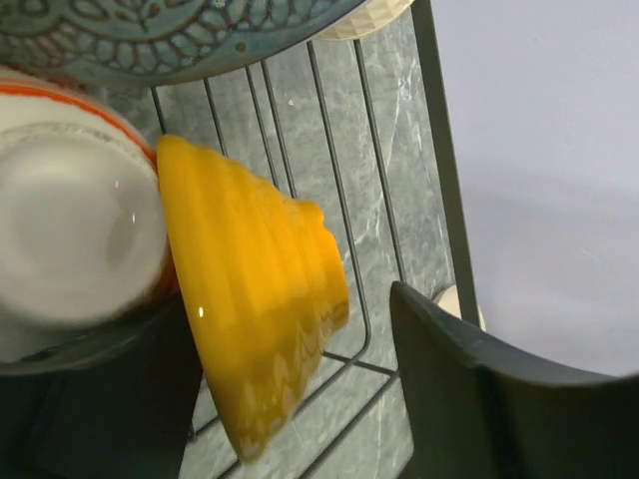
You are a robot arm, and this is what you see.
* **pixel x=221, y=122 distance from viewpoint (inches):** 9.0
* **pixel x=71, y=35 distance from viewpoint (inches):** 3.6
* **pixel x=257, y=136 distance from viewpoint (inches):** 9.9
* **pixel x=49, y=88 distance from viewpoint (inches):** 4.1
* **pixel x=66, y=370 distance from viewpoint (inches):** 2.5
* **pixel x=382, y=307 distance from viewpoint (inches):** 14.1
